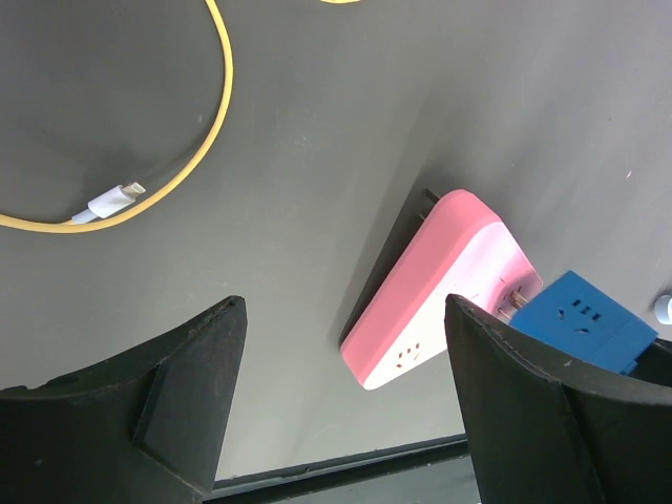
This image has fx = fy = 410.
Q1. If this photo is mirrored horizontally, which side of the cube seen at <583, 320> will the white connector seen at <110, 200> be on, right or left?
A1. Right.

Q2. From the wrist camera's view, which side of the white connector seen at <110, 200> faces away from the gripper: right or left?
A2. Left.

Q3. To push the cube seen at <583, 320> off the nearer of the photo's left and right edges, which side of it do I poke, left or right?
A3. Left.

